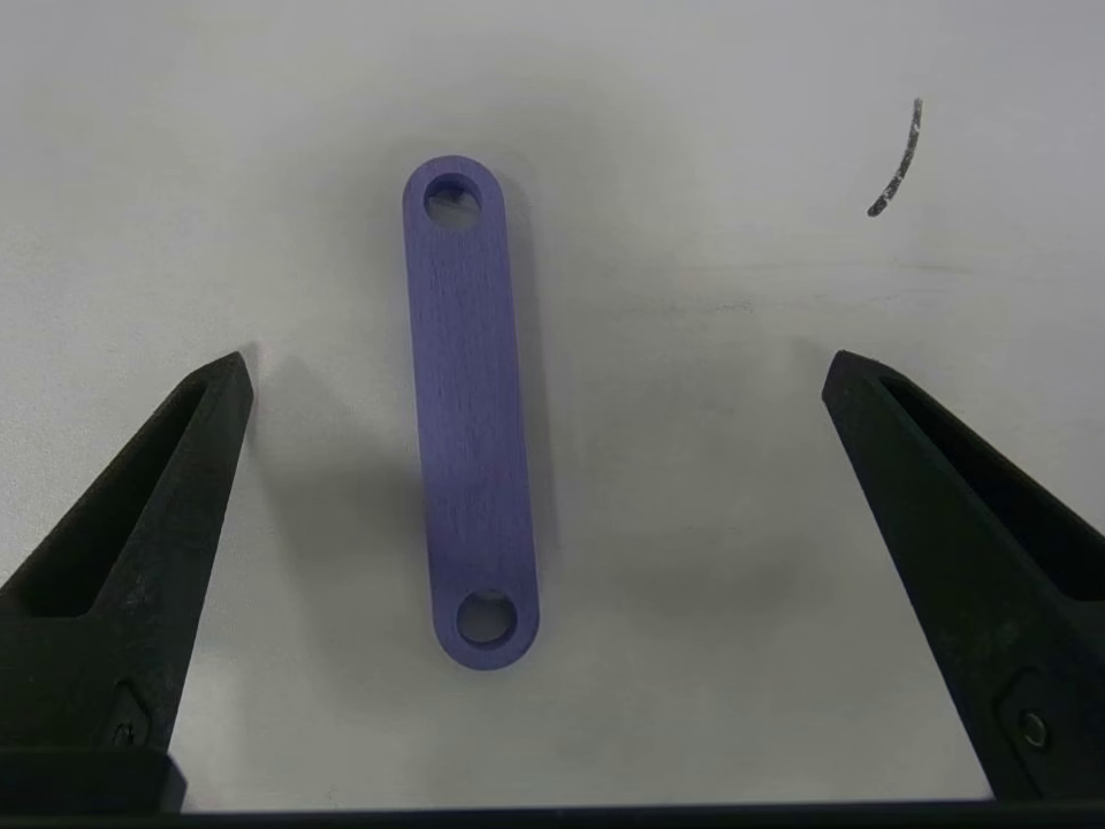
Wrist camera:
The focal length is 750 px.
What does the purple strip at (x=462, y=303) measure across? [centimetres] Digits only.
1.7

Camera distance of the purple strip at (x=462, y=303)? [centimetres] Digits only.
12.8

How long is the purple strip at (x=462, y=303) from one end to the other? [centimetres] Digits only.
8.8

